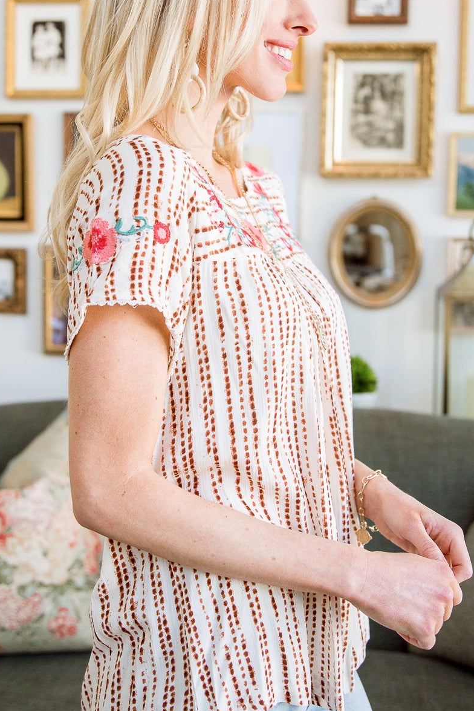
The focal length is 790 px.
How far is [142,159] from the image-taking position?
2.36 feet

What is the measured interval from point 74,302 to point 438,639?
1.28 metres

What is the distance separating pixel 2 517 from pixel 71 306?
1143 millimetres

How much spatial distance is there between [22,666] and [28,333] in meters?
1.06

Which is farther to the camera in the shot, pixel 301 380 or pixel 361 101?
pixel 361 101

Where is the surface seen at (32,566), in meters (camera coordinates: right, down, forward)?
(-0.45, 0.46, 1.74)

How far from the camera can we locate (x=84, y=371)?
694 millimetres

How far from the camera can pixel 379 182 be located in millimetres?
2286

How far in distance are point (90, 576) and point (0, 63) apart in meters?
1.55

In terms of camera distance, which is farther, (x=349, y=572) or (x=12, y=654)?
(x=12, y=654)

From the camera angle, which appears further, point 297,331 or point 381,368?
point 381,368

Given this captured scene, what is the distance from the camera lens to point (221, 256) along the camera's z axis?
0.77 metres

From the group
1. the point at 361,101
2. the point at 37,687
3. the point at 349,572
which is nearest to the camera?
the point at 349,572

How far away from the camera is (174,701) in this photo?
29.7 inches

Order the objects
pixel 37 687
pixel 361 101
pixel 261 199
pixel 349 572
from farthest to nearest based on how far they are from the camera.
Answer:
pixel 361 101 > pixel 37 687 > pixel 261 199 > pixel 349 572

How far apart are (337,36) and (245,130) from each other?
4.08ft

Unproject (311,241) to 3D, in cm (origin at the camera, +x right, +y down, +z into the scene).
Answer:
(22, -34, 233)

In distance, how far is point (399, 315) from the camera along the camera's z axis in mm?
2308

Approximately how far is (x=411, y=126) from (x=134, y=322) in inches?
69.9

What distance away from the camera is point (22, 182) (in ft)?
7.90

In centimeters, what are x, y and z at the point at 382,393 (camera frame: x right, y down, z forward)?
(43, 11, 233)

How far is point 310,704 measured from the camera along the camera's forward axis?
882 millimetres

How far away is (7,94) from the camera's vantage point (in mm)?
2369
